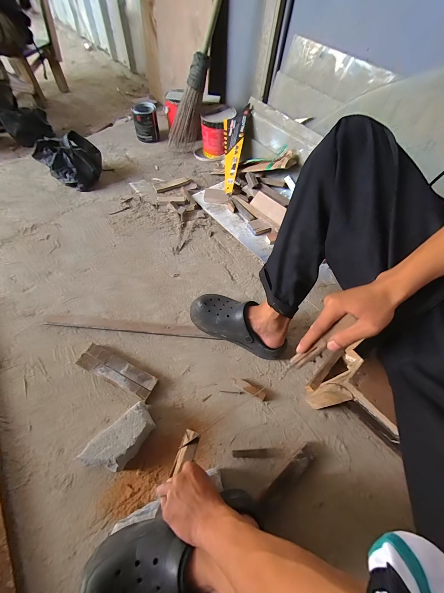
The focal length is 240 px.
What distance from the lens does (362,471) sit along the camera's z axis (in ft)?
1.80

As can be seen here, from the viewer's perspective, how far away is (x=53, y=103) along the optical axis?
128.0 cm

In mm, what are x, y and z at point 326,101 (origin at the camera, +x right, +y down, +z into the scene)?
(350, -655, 805)

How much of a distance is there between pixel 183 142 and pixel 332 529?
138.2cm

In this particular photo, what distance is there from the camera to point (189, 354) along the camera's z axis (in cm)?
65.1

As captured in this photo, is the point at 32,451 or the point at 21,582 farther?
the point at 32,451

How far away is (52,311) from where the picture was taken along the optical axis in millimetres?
683

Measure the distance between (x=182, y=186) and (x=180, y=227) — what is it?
9.09 inches

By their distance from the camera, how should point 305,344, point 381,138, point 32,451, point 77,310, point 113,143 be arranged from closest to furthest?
1. point 305,344
2. point 381,138
3. point 32,451
4. point 77,310
5. point 113,143

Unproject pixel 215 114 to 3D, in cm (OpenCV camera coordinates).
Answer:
(-2.7, -75.9, 100.0)

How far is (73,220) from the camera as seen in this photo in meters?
0.85

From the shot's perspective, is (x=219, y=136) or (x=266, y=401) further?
(x=219, y=136)

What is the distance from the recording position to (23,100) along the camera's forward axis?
4.081 ft

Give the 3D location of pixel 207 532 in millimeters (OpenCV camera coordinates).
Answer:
(-19, 315, 320)

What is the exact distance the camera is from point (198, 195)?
37.63 inches

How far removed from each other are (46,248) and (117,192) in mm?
340

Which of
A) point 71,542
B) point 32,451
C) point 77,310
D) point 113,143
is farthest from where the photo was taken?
point 113,143

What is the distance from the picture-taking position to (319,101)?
0.82 m

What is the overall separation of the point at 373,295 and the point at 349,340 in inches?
2.70

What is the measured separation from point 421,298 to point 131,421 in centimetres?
57.3

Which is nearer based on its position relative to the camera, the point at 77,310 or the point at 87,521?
the point at 87,521

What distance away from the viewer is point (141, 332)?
664 mm

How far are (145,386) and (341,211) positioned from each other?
0.57 meters
